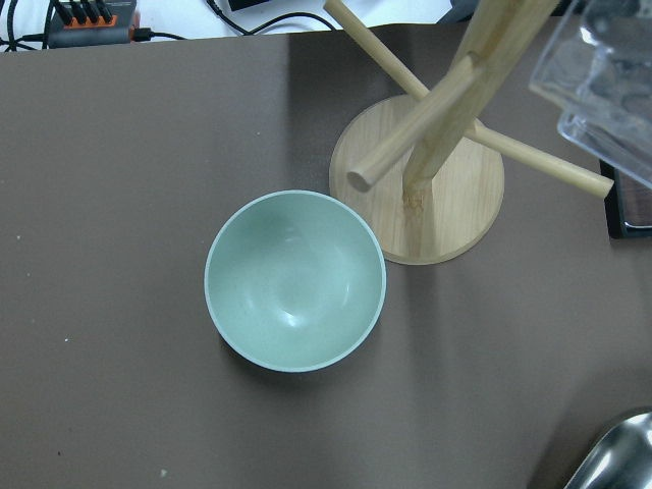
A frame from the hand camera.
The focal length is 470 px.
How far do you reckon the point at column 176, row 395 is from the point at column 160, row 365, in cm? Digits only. 2.9
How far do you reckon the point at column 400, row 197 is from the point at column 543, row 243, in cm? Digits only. 12.8
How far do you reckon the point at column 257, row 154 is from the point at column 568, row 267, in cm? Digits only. 28.6
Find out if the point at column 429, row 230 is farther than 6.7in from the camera Yes
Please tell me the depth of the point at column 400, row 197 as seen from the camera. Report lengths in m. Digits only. 0.401
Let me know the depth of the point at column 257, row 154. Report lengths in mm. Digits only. 421
